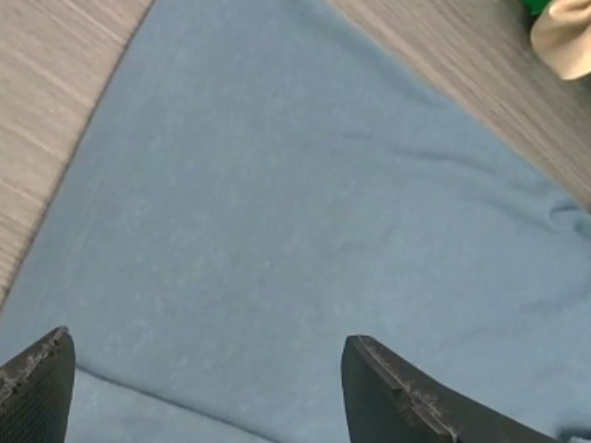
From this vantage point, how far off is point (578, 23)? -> 42.0 cm
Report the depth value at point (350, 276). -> 39.5 cm
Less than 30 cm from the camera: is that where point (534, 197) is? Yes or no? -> no
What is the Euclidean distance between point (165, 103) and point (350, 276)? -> 15.1 cm
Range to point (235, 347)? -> 35.2 cm
